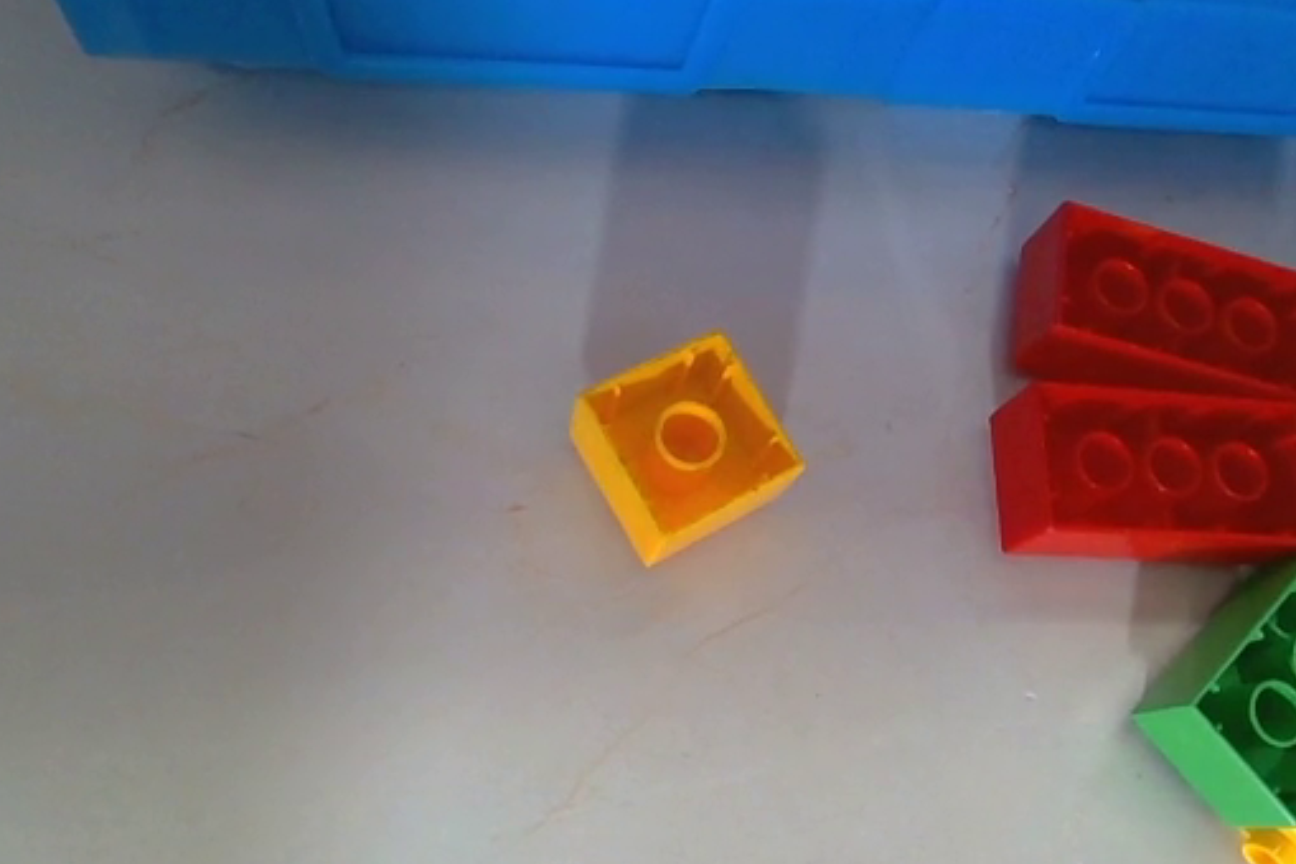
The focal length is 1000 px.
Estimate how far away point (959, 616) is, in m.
0.208
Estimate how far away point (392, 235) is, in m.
0.203
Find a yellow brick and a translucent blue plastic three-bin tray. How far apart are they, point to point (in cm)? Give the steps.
Yellow brick: at (682, 445), depth ≈ 18.2 cm
Translucent blue plastic three-bin tray: at (1116, 39), depth ≈ 19.5 cm
Offset in the image plane ≈ 11.8 cm
Depth offset = 19.5 − 18.2 = 1.3 cm
Straight-line distance = √(offset in the image plane² + depth offset²) = √(11.8² + 1.3²) = 11.9 cm
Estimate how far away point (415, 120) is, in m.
0.211
